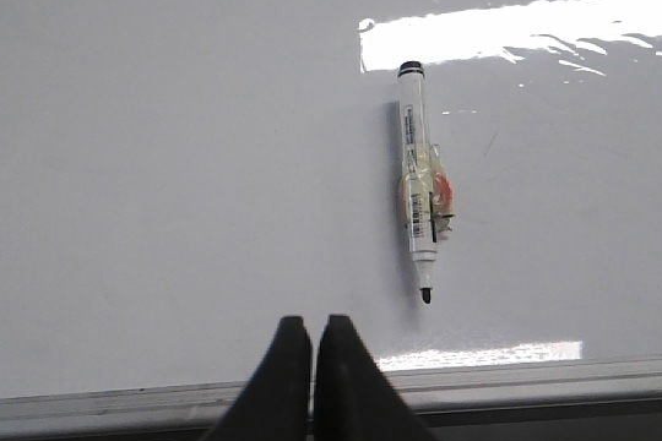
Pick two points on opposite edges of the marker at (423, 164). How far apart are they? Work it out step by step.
Real size ≈ 12.6 cm
Edges: (417, 62), (432, 286)
Size in the image = √((432 − 417)² + (286 − 62)²) = 225 px
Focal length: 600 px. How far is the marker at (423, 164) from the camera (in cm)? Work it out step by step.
Distance = focal length × real size ÷ size in the image = 600 × 12.6 ÷ 225 = 33.6 cm
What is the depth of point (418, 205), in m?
0.323
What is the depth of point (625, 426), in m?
0.322
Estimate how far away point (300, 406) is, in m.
0.083
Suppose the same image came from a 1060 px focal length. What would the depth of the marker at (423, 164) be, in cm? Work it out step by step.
Distance = focal length × real size ÷ size in the image = 1060 × 12.6 ÷ 225 = 59.4 cm
